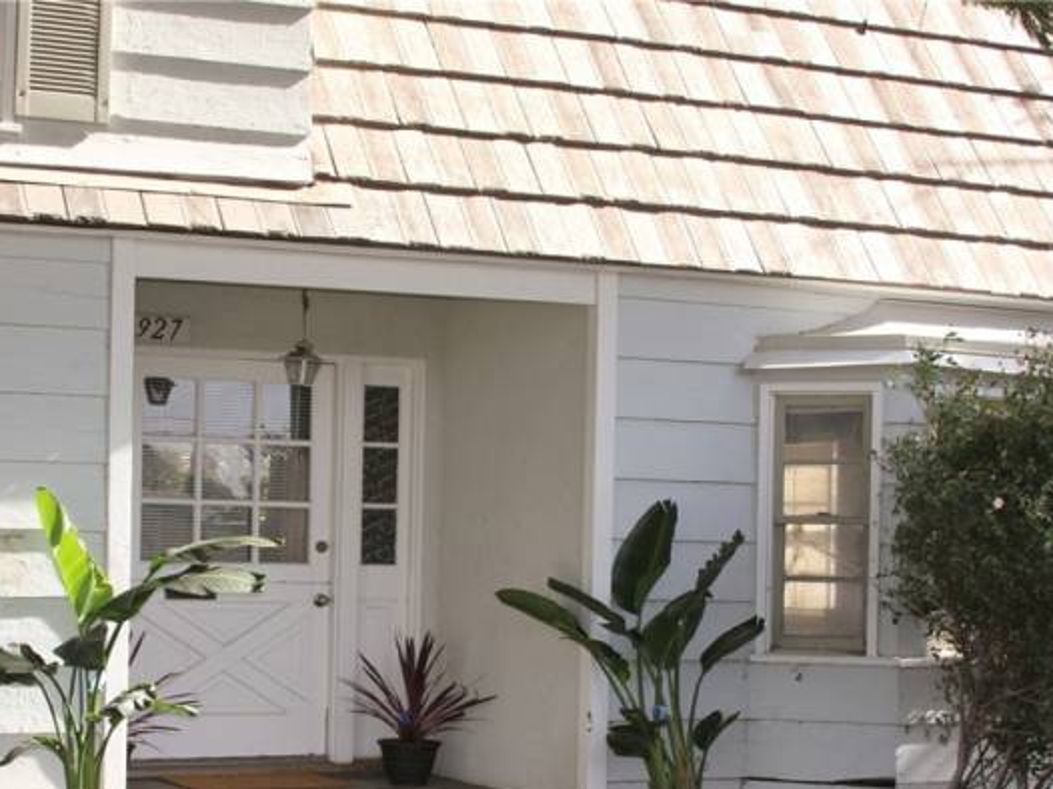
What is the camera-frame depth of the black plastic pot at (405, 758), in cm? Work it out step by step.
Edge pixels: (377, 744), (441, 744)
Real span parallel to the image plane ≈ 30.8 cm
Span in pixels = 441 − 377 = 64 px
Focal length ≈ 2010 px
Depth = focal length × real span / span in pixels = 2010 × 30.8 / 64 = 967.3 cm
